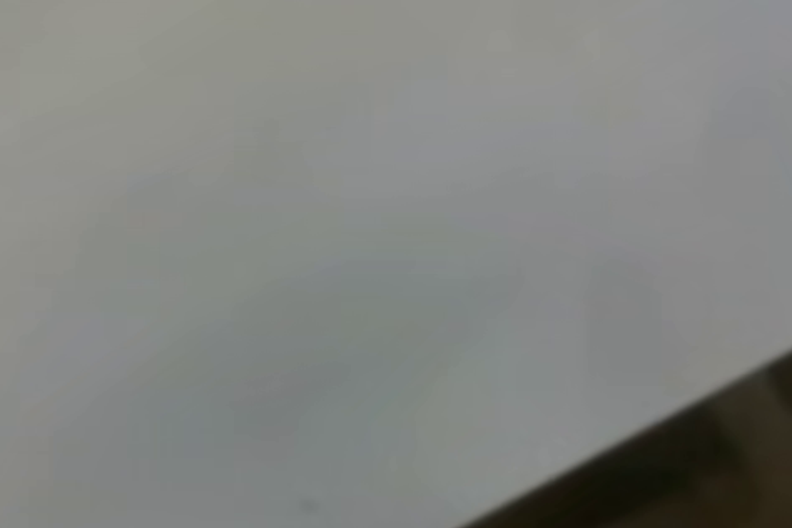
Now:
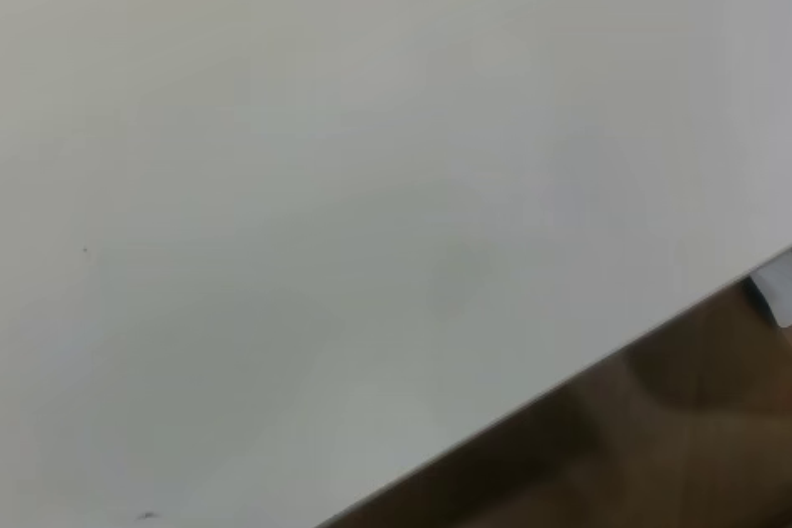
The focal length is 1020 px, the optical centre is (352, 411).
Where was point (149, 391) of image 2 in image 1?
[315, 401]
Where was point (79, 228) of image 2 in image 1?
[250, 250]
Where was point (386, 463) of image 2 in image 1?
[540, 470]
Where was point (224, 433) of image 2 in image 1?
[385, 440]
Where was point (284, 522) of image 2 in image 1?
[443, 524]
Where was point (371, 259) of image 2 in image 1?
[524, 274]
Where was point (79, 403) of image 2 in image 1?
[252, 412]
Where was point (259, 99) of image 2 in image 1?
[416, 125]
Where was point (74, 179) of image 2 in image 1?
[245, 205]
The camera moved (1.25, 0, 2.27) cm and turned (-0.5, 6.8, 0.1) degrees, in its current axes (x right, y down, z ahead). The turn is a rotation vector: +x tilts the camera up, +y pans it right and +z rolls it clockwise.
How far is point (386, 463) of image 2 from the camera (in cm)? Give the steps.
In image 1: (540, 470)
Lens distortion: small
Corrected for the turn = (540, 470) rotated by (0.5, -6.8, -0.1) degrees = (417, 460)
Disparity in x = 417 − 386 = 31 px
Pixels from centre = 417 − 352 = 65 px
Depth = (focal length × move right − pixels from centre × move ahead) / disparity = (1020 × 1.25 − 65 × 2.27) / 31 = (1275 − 147.55) / 31 = 1127.45 / 31 = 36.4 cm
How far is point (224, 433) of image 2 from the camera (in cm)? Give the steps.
In image 1: (385, 440)
Lens distortion: small
Corrected for the turn = (385, 440) rotated by (0.5, -6.8, -0.1) degrees = (264, 431)
Disparity in x = 264 − 224 = 40 px
Pixels from centre = 264 − 352 = -88 px
Depth = (focal length × move right − pixels from centre × move ahead) / disparity = (1020 × 1.25 − (-88) × 2.27) / 40 = (1275 − (-199.76)) / 40 = 1474.76 / 40 = 36.9 cm
